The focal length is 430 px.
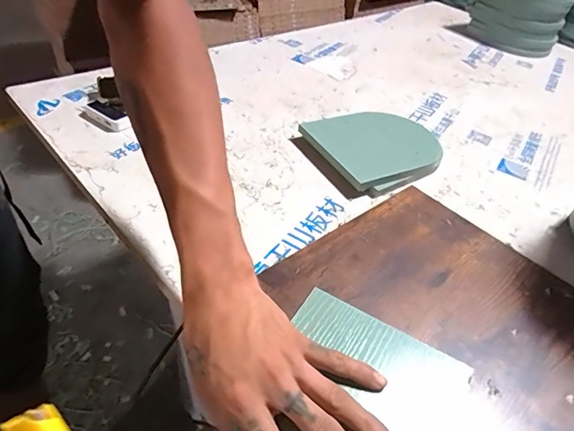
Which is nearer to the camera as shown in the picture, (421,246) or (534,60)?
(421,246)

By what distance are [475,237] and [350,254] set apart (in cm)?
15.8

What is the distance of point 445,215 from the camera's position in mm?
516

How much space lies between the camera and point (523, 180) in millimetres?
598

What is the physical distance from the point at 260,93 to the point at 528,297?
499 millimetres

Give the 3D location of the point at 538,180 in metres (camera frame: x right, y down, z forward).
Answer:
(0.351, -0.049, 0.598)

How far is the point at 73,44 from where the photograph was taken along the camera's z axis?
1489 mm

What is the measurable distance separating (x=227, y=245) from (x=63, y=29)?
1.50 metres

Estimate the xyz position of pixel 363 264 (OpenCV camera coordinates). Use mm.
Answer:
(79, 51, 441)

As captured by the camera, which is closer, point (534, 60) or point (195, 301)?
point (195, 301)

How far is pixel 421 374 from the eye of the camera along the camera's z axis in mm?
351

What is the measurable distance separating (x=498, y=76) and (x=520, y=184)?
380 millimetres

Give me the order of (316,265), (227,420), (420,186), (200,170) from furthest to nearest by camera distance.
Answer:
(420,186) → (316,265) → (200,170) → (227,420)

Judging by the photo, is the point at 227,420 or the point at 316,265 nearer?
the point at 227,420

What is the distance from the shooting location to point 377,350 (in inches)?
14.46

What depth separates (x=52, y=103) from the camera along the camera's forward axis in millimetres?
615

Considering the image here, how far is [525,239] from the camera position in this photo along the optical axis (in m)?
0.50

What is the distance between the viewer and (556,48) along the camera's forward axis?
1.01m

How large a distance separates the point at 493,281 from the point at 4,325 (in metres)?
0.61

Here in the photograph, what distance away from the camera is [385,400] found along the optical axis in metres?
0.34

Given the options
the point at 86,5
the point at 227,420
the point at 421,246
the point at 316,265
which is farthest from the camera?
the point at 86,5

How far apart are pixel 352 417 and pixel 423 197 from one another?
0.32m

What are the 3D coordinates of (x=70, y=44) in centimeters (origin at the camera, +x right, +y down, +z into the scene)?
(-75.3, -59.3, 149.0)
